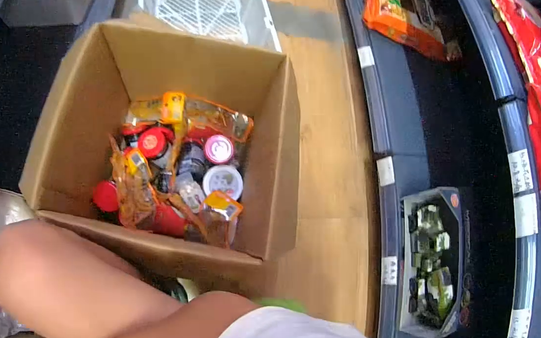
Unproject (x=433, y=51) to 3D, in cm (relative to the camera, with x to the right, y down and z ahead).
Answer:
(54.4, -35.7, 82.9)

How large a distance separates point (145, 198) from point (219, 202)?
5.68 inches

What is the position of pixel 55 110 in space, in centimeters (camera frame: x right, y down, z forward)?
(-31.9, -8.0, 36.2)

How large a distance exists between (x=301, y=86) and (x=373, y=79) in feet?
0.738

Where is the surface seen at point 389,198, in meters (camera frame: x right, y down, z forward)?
(0.305, 0.082, 0.734)

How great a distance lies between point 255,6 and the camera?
2.521ft

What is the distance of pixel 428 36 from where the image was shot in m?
0.824

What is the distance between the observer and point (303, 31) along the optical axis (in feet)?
3.115

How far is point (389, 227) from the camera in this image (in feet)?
2.364

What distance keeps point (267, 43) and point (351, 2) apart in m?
0.386

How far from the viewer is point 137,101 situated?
683mm

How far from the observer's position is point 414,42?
0.814 metres

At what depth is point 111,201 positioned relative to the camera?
52.4cm

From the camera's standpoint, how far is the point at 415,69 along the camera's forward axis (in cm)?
81.5

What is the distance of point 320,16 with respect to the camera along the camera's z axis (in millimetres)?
983
